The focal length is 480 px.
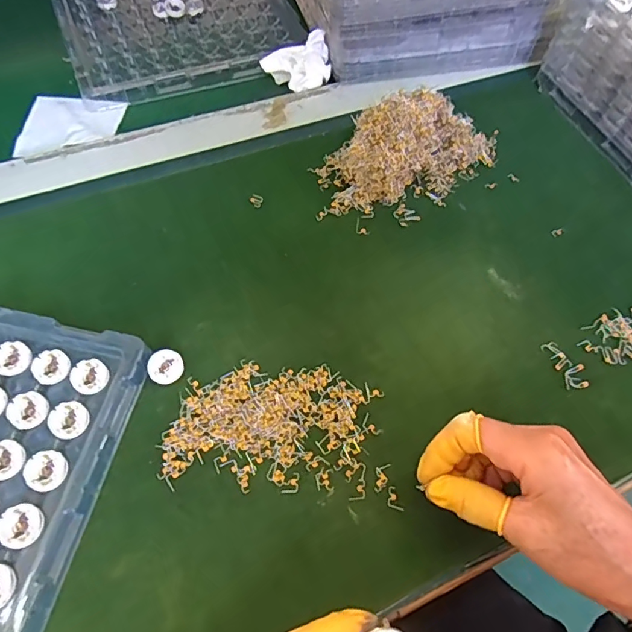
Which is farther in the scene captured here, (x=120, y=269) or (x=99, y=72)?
(x=99, y=72)

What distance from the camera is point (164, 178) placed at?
16.73 inches

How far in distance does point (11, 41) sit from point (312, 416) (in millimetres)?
684

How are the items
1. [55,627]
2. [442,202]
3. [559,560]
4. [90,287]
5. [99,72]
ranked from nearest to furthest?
[559,560] → [55,627] → [90,287] → [442,202] → [99,72]

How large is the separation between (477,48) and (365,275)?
31.1 cm

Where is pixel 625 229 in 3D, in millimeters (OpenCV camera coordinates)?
(274, -77, 426)

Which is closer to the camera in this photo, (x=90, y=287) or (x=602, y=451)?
(x=602, y=451)

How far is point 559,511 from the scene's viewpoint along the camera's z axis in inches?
9.23

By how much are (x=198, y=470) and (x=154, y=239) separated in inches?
7.55

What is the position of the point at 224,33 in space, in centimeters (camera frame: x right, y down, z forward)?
(-10.6, -32.8, 55.7)

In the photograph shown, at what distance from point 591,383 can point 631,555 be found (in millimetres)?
147

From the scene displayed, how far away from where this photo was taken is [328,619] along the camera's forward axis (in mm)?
238

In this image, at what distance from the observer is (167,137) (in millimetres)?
453

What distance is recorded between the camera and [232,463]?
1.012 ft

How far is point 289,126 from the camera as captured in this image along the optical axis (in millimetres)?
474

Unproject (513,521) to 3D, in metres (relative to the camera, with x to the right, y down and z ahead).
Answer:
(0.101, 0.105, 0.246)

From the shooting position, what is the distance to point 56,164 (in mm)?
429

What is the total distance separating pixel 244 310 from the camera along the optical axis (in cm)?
36.7

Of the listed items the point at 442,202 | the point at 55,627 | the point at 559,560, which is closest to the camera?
the point at 559,560

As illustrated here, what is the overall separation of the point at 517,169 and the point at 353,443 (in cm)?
30.8

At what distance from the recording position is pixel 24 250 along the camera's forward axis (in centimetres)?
37.4

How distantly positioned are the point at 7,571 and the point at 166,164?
12.98 inches

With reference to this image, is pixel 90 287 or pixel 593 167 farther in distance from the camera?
pixel 593 167
